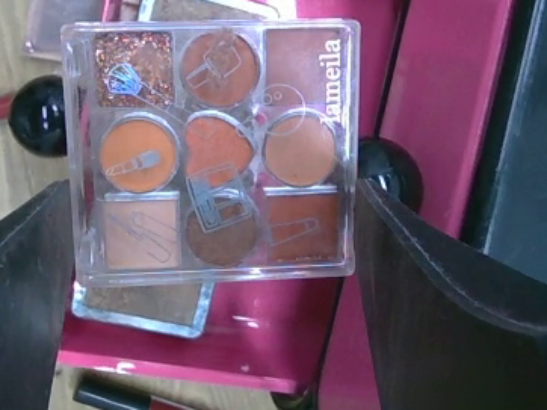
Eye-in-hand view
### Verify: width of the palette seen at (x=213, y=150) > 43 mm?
yes

